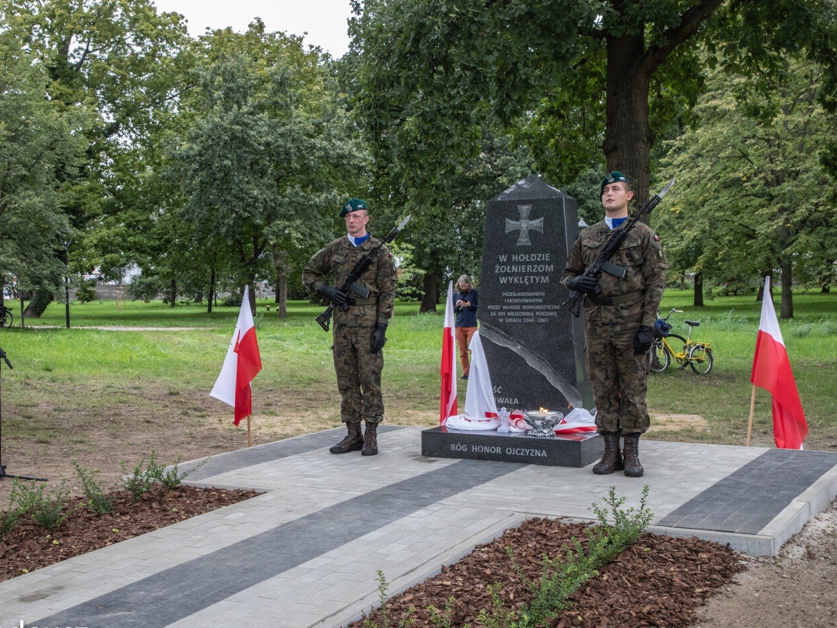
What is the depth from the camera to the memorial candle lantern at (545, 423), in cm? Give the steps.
Edges: (523, 415), (563, 415)
True size across the line of sight ~ 36.8 cm
Size in pixels = 563 - 523 = 40 px
Focal length ~ 930 px
Distance = focal length * true size / size in pixels = 930 * 36.8 / 40 = 855.6 cm
